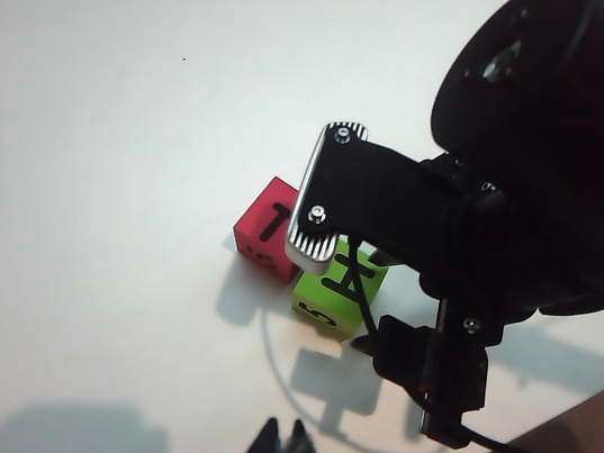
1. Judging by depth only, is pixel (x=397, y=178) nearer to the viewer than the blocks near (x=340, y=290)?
yes
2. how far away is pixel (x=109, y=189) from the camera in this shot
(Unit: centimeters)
42.3 cm
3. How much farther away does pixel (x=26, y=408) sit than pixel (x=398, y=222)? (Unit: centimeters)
13.6 cm
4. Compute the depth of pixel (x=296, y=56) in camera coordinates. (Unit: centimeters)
47.9 cm
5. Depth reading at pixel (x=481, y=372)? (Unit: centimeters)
23.6 cm
